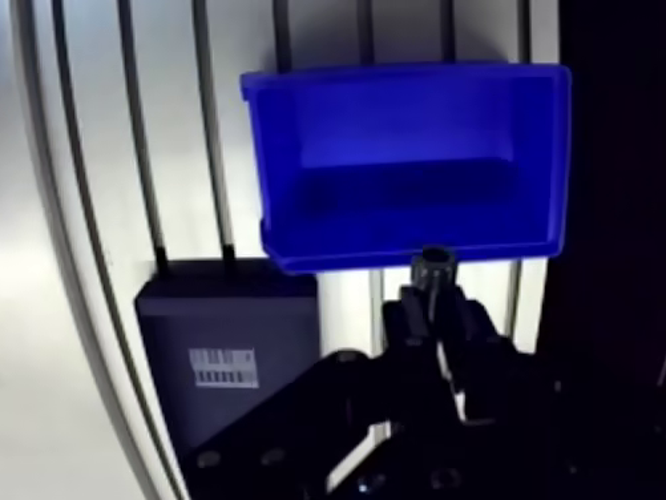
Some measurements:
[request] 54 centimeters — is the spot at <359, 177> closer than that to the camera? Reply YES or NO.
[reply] YES
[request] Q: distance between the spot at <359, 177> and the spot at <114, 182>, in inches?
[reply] Around 6.5 inches, point to point.
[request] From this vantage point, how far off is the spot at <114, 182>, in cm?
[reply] About 32.4 centimeters from the camera.
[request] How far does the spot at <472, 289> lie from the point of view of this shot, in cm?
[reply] The depth is 35.4 centimeters.
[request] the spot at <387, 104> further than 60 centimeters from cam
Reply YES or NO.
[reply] NO
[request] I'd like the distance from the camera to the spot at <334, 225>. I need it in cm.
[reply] 29.2 centimeters or so.
